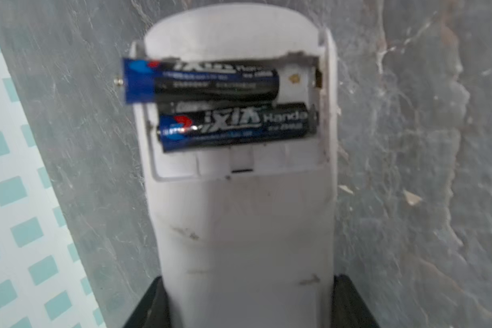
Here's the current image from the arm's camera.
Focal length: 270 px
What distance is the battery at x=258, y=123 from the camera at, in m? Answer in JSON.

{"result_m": 0.076}

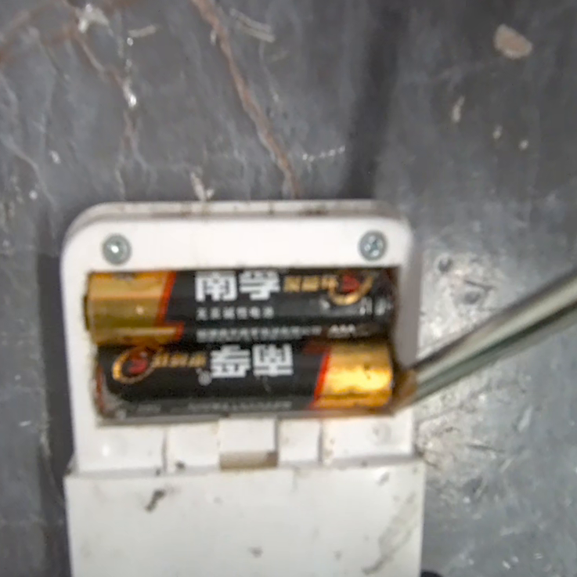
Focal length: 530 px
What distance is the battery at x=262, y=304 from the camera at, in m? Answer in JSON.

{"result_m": 0.075}

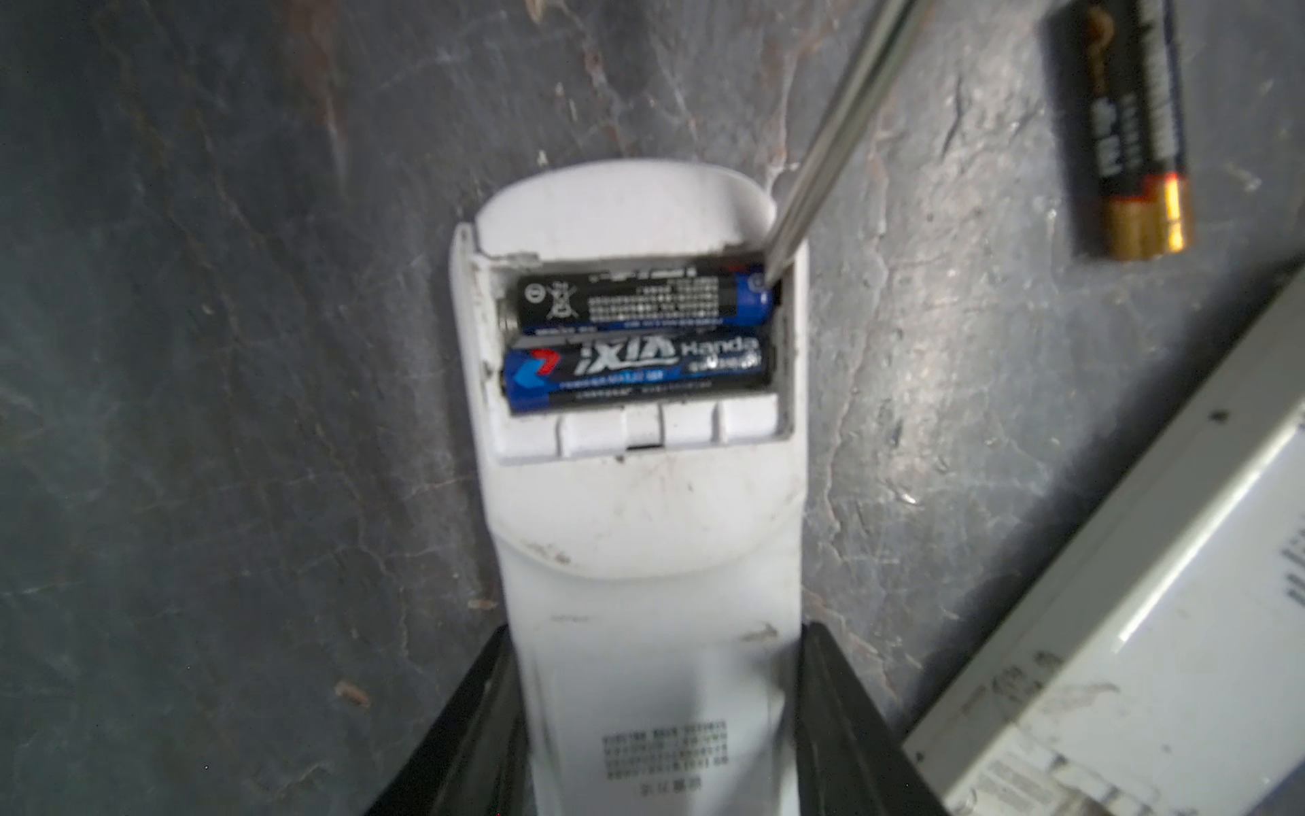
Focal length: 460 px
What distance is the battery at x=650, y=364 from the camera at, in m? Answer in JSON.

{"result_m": 0.074}

